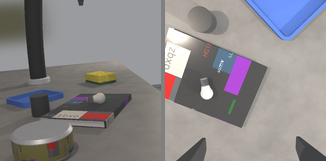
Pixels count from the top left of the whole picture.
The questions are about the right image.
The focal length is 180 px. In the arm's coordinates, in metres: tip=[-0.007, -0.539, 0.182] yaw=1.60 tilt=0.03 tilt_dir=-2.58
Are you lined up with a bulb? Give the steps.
Bulb: at (205, 89)
Where the gripper would land: (250, 79)
Error right in the picture ≈ -0.081 m
Error up in the picture ≈ -0.012 m
Picture right, in the arm's axes = (cos(yaw), sin(yaw)) = (cos(1.60), sin(1.60)) = (-0.029, 1.000)
Picture up, in the arm's axes = (-sin(yaw), cos(yaw)) = (-1.000, -0.029)
Move = error right · picture right + error up · picture up = -0.081 · (-0.029, 1.000) + (-0.012) · (-1.000, -0.029) = (0.014, -0.081) m
Goal = tip + move = (-0.007, -0.539) + (0.014, -0.081) = (0.007, -0.620) m
Distance to move = √(0.014² + (-0.081)²) = 0.082 m
Lined up (within 0.02 m)? 0.082 ≥ 0.02, so no
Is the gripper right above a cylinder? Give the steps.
Cylinder: at (202, 20)
Where the gripper would land: (250, 79)
Error right in the picture ≈ -0.078 m
Error up in the picture ≈ 0.105 m
Picture right, in the arm's axes = (cos(yaw), sin(yaw)) = (cos(1.60), sin(1.60)) = (-0.029, 1.000)
Picture up, in the arm's axes = (-sin(yaw), cos(yaw)) = (-1.000, -0.029)
Move = error right · picture right + error up · picture up = -0.078 · (-0.029, 1.000) + 0.105 · (-1.000, -0.029) = (-0.103, -0.081) m
Goal = tip + move = (-0.007, -0.539) + (-0.103, -0.081) = (-0.110, -0.620) m
Distance to move = √((-0.103)² + (-0.081)²) = 0.131 m
Lined up (within 0.02 m)? 0.131 ≥ 0.02, so no
